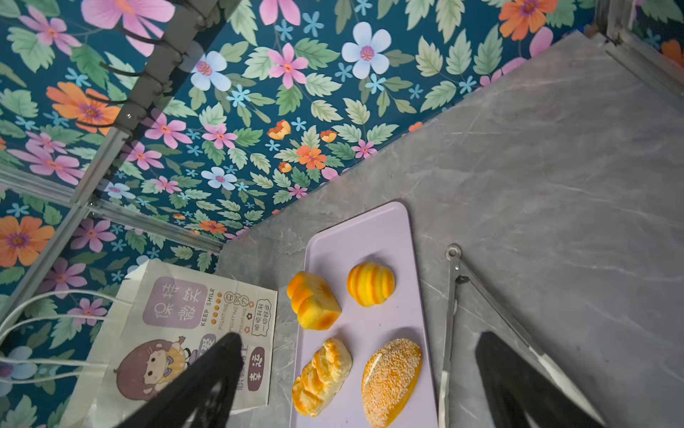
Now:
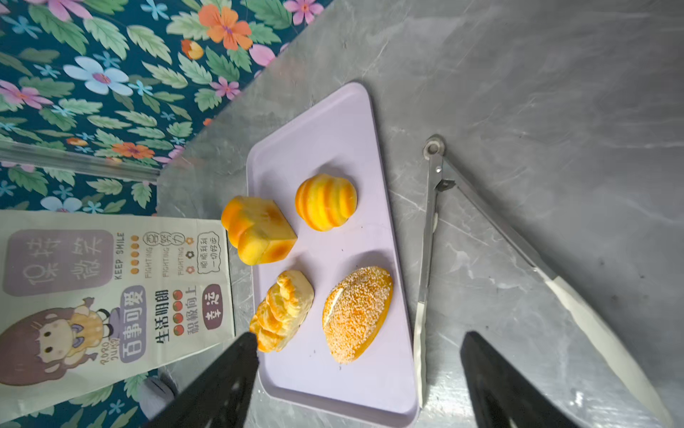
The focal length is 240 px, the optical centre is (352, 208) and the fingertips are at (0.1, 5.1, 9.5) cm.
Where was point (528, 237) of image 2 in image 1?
[524, 324]
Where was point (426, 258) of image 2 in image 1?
[448, 336]
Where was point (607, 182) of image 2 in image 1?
[573, 289]
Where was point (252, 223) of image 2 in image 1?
[312, 293]
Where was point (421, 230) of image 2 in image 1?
[444, 313]
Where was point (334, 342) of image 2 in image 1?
[372, 400]
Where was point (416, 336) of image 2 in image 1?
[441, 401]
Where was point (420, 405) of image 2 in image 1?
out of view
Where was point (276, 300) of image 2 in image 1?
[322, 362]
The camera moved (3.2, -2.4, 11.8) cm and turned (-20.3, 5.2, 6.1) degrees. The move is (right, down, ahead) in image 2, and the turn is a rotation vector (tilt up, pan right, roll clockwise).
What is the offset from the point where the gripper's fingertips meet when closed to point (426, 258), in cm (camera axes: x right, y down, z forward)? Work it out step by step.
Same point in image 1: (448, 336)
Lens distortion: small, but non-square pixels can throw off triangulation
Depth by eye ≈ 24.3 cm
Right of the camera ≈ 7.5 cm
Down from the camera ≈ 4.7 cm
From the fingertips = (right, down, depth) - fingertips = (7.5, 4.7, 24.3) - (0.1, 5.1, 9.5) = (7.4, -0.4, 14.8) cm
Between the fingers? no
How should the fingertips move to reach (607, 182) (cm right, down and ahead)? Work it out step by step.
Same point in image 1: (573, 289)
Lens distortion: small
Without the rotation = (573, 289) rotated by (20.3, -5.2, -6.1) degrees = (531, 179)
Disparity in x = 531 - 607 = -76 px
Pixels from centre = 531 - 352 = 179 px
Depth = (focal length × move right - pixels from centre × move ahead) / disparity = (240 × 3.2 - 179 × 11.8) / (-76) = (768 - 2112.2) / (-76) = -1344.2 / (-76) = 17.7 cm
Right of the camera = (x - centre x) × depth / focal length = (607 - 352) × 17.7 / 240 = 18.8 cm
Down from the camera = (y - centre y) × depth / focal length = (182 - 208) × 17.7 / 240 = -1.9 cm
From the fingertips = (right, down, depth) - fingertips = (18.8, -1.9, 17.7) - (0.1, 5.1, 9.5) = (18.7, -7.0, 8.2) cm
Between the fingers? no
